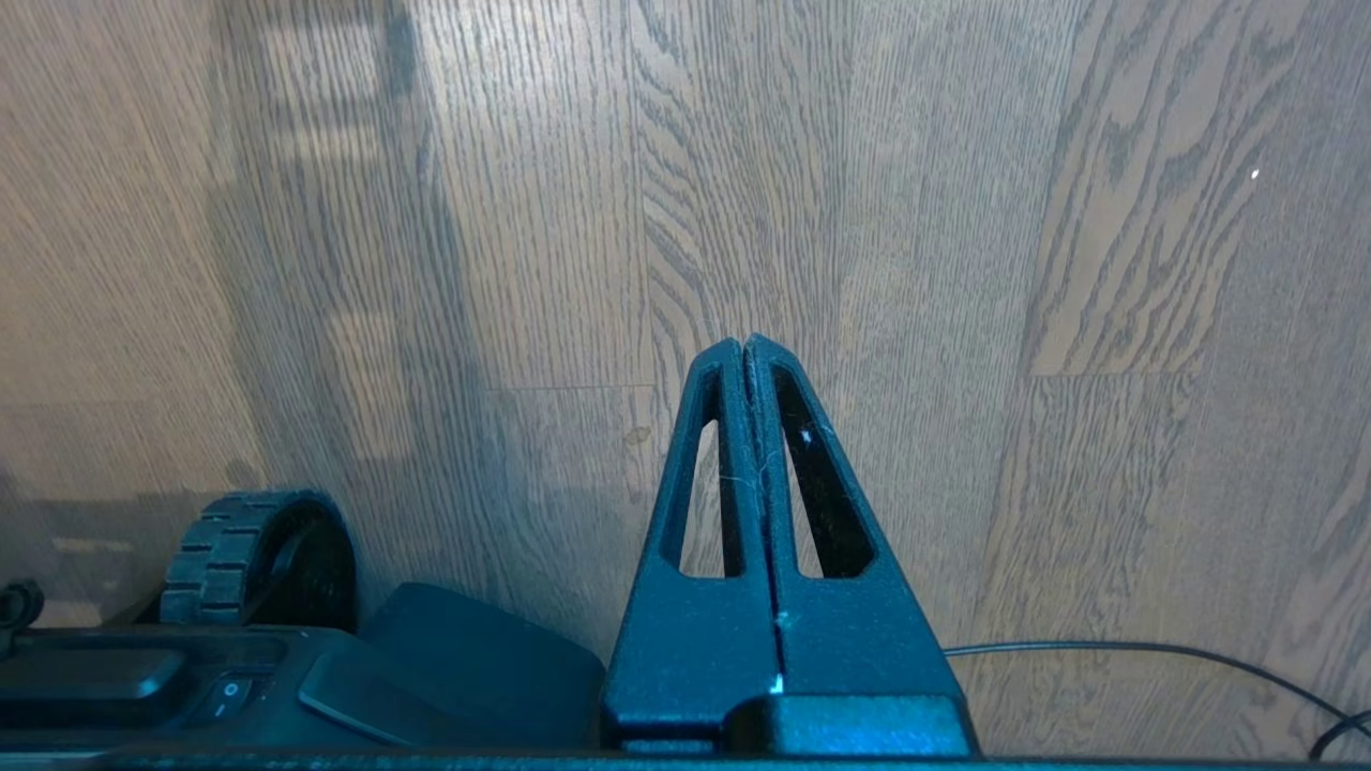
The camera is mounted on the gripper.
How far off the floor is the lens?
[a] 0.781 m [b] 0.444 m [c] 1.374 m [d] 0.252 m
[b]
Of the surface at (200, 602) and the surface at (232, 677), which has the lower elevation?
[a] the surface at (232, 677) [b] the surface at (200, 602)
[b]
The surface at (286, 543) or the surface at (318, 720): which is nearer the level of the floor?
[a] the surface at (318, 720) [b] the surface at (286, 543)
[b]
